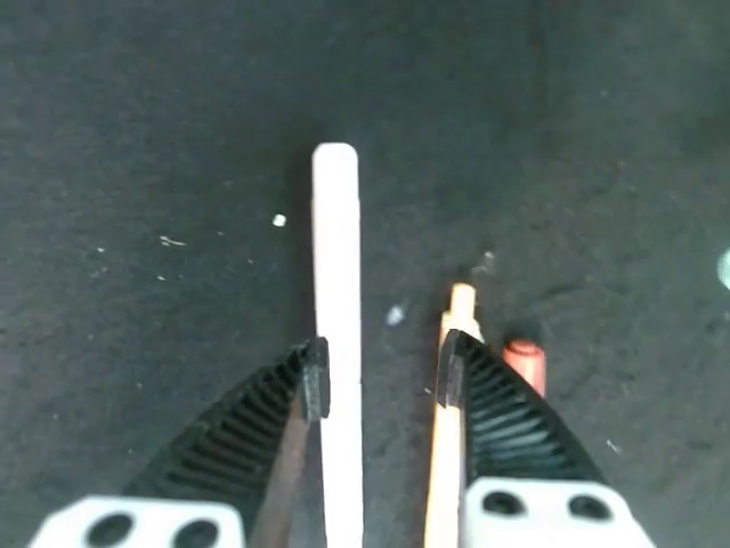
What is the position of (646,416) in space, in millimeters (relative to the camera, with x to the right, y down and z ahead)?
(102, 54, 196)

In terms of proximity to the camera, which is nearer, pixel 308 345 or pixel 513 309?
pixel 308 345

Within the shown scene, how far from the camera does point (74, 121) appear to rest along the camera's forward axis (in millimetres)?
141

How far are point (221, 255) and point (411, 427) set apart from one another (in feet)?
0.288

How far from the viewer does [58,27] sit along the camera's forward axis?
135mm

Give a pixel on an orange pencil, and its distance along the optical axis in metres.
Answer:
(456,314), 0.171 metres

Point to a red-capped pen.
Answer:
[525, 363]

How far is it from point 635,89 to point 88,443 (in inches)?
8.18

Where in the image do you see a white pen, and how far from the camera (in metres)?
(335, 262), 0.152 metres

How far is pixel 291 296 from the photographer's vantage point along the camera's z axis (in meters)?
0.163

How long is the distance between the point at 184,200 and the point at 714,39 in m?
0.175

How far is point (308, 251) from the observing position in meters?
0.161

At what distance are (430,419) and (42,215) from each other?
0.137m

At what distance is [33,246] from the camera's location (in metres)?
0.147

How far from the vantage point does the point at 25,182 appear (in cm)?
14.3

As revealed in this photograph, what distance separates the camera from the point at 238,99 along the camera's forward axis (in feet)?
0.481

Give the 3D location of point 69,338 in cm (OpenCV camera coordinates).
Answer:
(-9.3, 1.9, 15.5)

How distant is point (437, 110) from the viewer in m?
0.156
